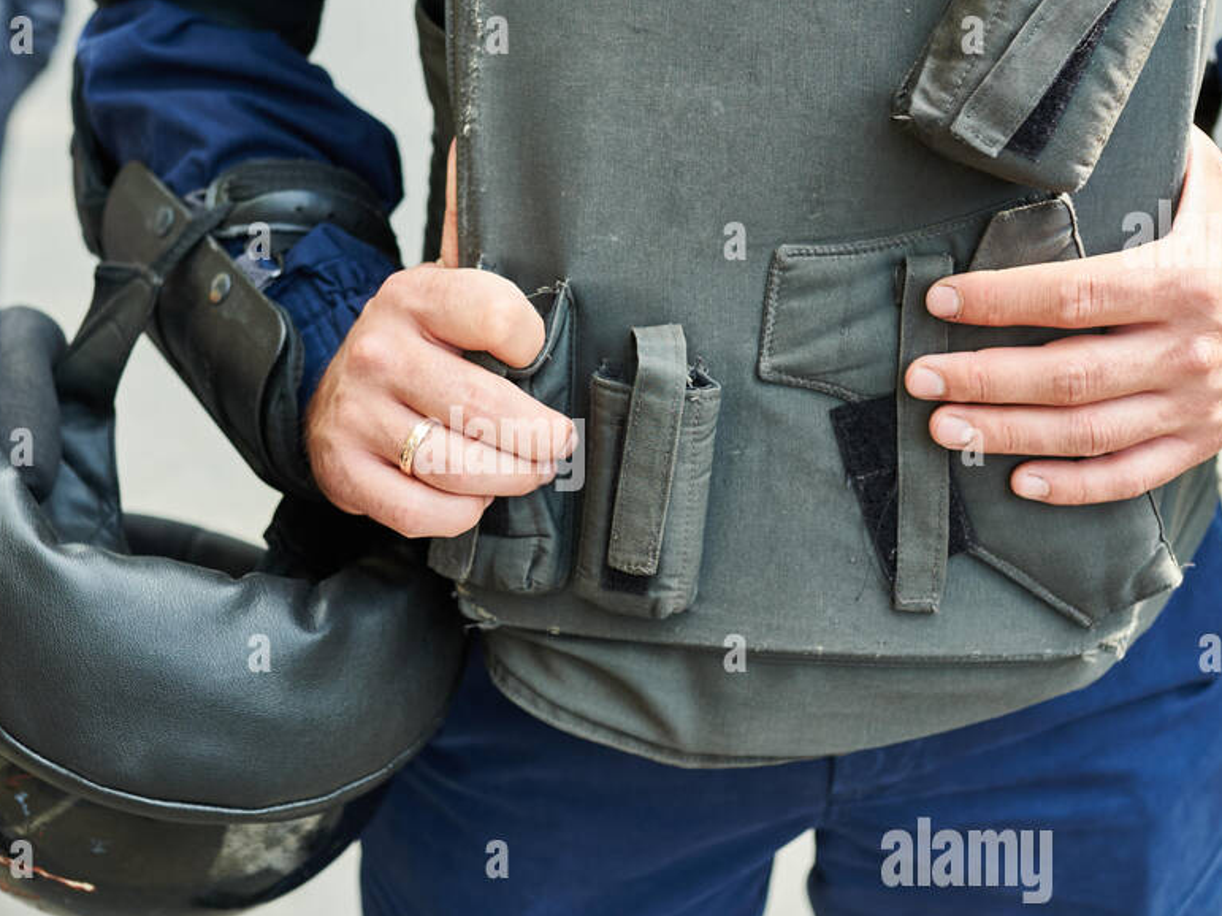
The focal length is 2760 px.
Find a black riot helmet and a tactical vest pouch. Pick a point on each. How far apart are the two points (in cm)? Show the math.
Black riot helmet: at (126, 642), depth ≈ 108.5 cm
Tactical vest pouch: at (897, 436), depth ≈ 106.6 cm
Gap across the image ≈ 31.2 cm
Depth gap = 108.5 − 106.6 = 1.9 cm
Straight-line distance = √(gap across the image² + depth gap²) = √(31.2² + 1.9²) = 31.3 cm
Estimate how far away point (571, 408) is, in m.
1.071
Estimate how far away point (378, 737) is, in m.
1.131
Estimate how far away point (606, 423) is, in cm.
105.9
